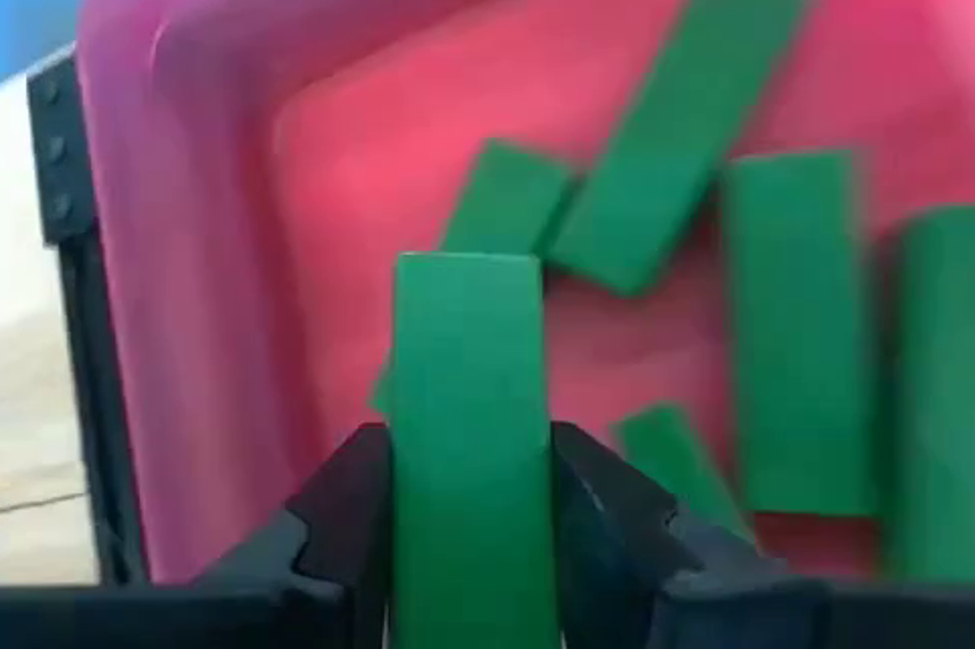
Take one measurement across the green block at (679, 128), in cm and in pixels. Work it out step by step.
Actual span ≈ 2.3 cm
Endpoints: (636, 103), (725, 154)
Apparent span = √((725 - 636)² + (154 - 103)²) = 103 px
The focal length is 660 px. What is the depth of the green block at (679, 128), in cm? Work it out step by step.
Depth = focal length × actual span / apparent span = 660 × 2.3 / 103 = 14.7 cm
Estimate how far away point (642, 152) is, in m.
0.149
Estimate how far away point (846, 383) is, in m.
0.125
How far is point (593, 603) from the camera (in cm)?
7.5
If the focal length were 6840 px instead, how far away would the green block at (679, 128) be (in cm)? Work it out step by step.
Depth = focal length × actual span / apparent span = 6840 × 2.3 / 103 = 152.7 cm
